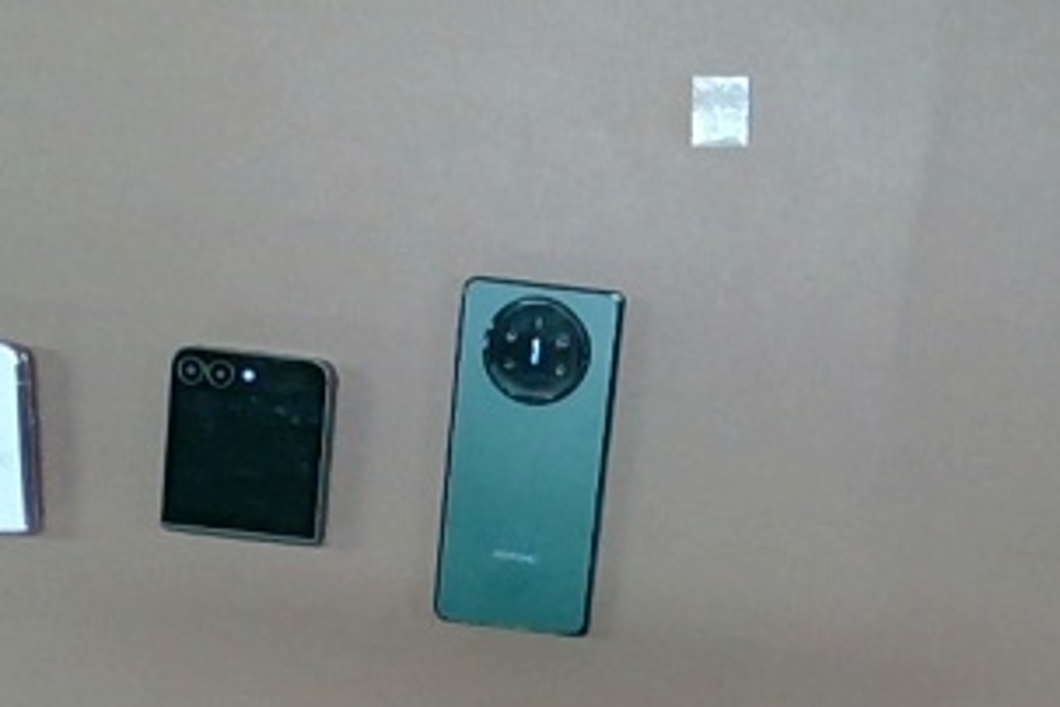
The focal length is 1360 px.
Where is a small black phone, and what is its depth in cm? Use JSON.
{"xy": [253, 414], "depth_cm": 60.7}
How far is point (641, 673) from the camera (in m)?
0.633
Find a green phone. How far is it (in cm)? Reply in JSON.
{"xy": [540, 344], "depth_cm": 59.6}
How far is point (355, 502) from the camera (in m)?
0.622
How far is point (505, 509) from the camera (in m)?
0.614
